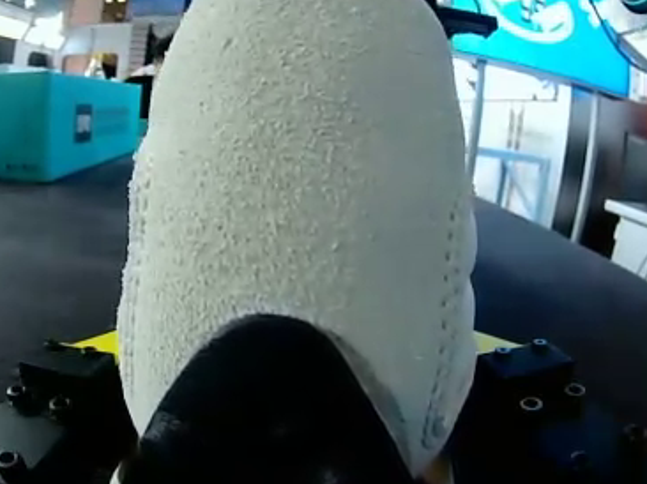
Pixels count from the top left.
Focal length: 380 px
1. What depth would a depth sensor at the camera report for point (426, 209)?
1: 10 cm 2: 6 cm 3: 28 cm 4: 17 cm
2
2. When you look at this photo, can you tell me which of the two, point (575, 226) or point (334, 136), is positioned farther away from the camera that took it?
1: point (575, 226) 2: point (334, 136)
1
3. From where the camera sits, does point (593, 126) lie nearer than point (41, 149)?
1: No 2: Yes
1
